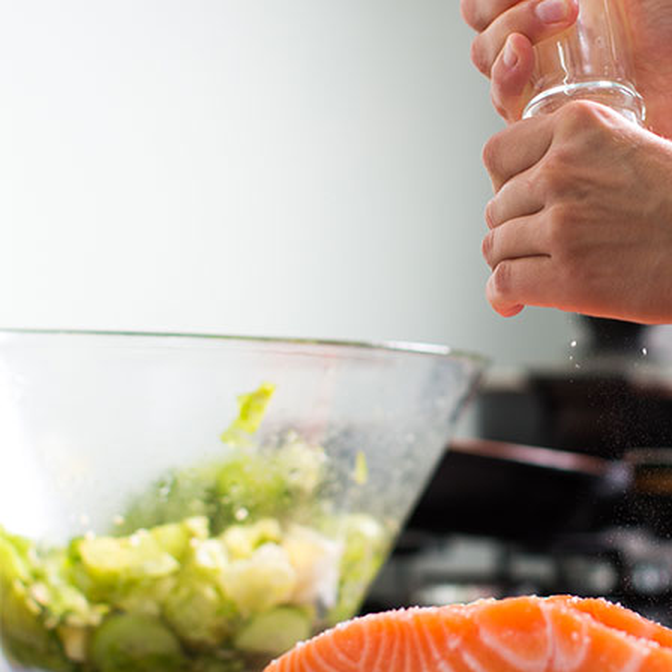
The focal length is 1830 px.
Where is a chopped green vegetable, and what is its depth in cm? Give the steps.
Position in the image: (249, 414)
Edges: (230, 443), (269, 384)
Span in pixels = sqrt((269 - 230)^2 + (443 - 384)^2) = 71 px
True span: about 2.7 cm
Depth = focal length * true span / span in pixels = 1830 * 2.7 / 71 = 69.6 cm
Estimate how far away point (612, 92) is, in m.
0.73
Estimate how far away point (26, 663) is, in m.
0.70
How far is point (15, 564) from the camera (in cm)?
69.0
